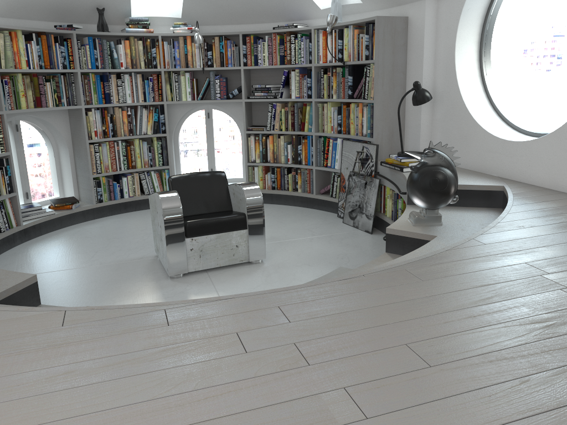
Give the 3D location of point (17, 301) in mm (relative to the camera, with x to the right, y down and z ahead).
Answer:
(-1357, 528, 2503)

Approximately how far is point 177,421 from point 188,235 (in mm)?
2689

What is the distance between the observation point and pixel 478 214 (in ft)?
11.5

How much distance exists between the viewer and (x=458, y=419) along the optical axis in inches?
46.2

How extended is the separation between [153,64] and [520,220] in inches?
174

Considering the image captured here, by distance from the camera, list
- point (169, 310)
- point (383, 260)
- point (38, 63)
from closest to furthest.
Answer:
point (169, 310), point (383, 260), point (38, 63)

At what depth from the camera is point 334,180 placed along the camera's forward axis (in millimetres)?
5529

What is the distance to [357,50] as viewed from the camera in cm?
492

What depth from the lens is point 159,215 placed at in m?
3.87

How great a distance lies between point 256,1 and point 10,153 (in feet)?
10.0

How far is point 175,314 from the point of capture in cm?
175

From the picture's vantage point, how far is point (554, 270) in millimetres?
2048

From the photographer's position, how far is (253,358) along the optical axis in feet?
4.77

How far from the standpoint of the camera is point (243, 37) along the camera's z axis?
572 centimetres

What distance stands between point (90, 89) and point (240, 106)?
1.79 meters

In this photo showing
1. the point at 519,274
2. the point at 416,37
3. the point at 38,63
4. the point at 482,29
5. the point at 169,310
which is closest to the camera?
the point at 169,310

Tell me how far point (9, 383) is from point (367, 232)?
3.84m

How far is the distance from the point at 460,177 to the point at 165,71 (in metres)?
3.65

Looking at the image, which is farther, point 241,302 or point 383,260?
point 383,260

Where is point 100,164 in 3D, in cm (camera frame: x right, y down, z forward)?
(-208, -38, 558)

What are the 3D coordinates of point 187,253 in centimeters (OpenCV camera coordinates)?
(-75, 43, 384)

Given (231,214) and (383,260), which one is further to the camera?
(231,214)

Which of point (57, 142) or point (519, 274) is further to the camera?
point (57, 142)
